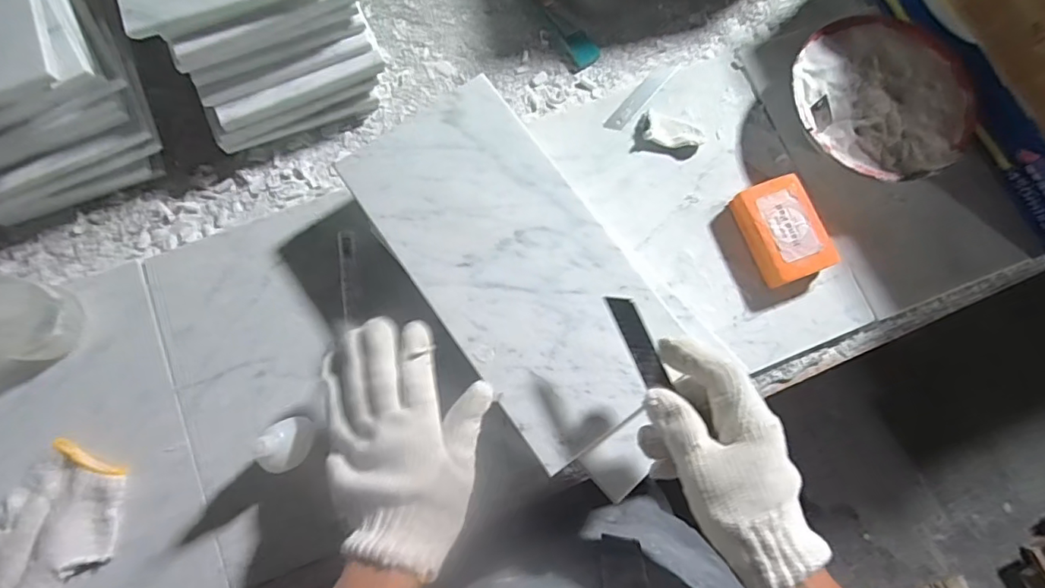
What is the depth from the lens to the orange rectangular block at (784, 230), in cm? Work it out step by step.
Edge pixels: (760, 183), (805, 277)
Real size parallel to the image plane: about 9.7 cm
Apparent size = sqrt((805 - 760)^2 + (277 - 183)^2) = 104 px
Focal length: about 540 px
Distance from the camera = focal length * real size / apparent size = 540 * 9.7 / 104 = 50.4 cm
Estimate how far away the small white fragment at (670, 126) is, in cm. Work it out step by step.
Edge pixels: (645, 121), (706, 141)
Real size parallel to the image plane: about 6.3 cm
Apparent size = sqrt((706 - 645)^2 + (141 - 121)^2) = 64 px
Distance from the camera = focal length * real size / apparent size = 540 * 6.3 / 64 = 53.2 cm
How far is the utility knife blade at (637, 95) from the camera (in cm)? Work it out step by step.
Edge pixels: (669, 66), (611, 129)
Real size parallel to the image plane: about 8.7 cm
Apparent size = sqrt((669 - 611)^2 + (129 - 66)^2) = 86 px
Distance from the camera = focal length * real size / apparent size = 540 * 8.7 / 86 = 54.6 cm
